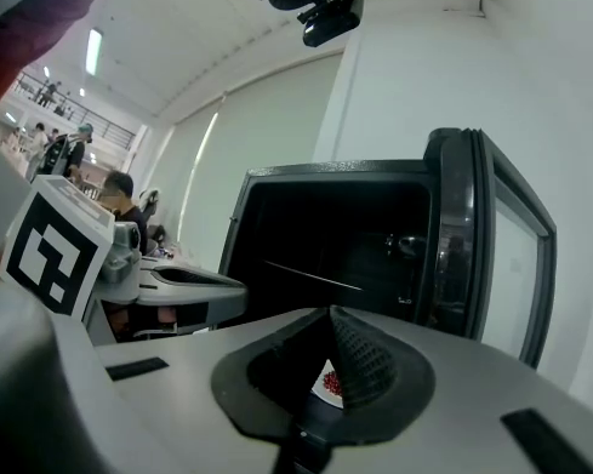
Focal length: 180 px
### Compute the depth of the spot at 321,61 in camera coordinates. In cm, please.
I'd say 126.8 cm.

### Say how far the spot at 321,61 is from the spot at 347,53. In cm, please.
I'd say 49.7 cm.

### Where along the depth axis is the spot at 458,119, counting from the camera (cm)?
48.3 cm.

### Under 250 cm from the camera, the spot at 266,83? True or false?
true

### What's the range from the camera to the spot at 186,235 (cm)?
It's roughly 180.5 cm from the lens.

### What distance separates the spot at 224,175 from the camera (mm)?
The depth is 1580 mm.

